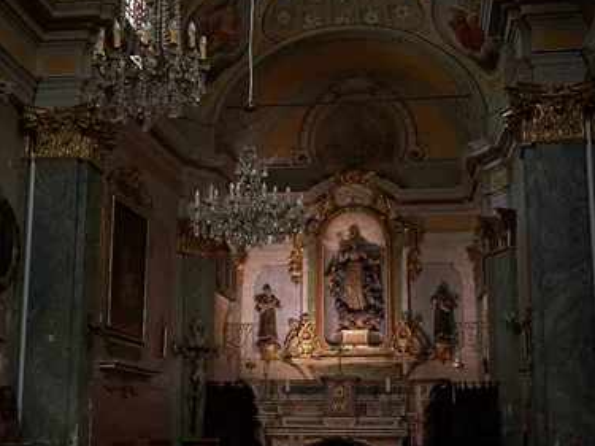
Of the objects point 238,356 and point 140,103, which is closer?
point 140,103

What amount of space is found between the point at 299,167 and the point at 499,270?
5811 mm

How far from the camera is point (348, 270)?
20.0m

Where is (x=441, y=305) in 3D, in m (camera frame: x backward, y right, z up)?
(-19.61, 2.90, -1.66)

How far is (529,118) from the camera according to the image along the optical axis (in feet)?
37.1

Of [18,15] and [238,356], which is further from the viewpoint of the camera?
[238,356]

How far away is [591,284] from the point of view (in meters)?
10.8

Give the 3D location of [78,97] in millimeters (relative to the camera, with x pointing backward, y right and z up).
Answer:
(-12050, -2715, 1554)

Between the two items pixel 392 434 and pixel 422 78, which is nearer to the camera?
pixel 392 434

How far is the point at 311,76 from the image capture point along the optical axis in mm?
20358

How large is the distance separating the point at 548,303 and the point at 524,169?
168 centimetres

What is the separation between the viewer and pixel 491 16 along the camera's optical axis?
40.8 feet

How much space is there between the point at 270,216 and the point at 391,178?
28.5ft

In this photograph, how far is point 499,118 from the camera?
54.9 ft

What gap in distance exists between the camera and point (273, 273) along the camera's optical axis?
67.5 ft

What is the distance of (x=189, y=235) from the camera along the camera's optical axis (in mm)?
17329

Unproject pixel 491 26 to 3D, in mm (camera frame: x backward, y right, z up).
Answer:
(-12745, 2503, 2545)

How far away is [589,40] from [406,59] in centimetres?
849

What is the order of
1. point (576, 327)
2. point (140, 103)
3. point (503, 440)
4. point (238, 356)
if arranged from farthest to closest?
1. point (238, 356)
2. point (503, 440)
3. point (576, 327)
4. point (140, 103)

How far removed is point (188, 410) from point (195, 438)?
510 mm

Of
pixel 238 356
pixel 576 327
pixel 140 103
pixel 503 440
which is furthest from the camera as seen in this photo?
pixel 238 356

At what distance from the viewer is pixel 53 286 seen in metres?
11.6

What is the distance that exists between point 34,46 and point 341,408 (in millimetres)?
8803
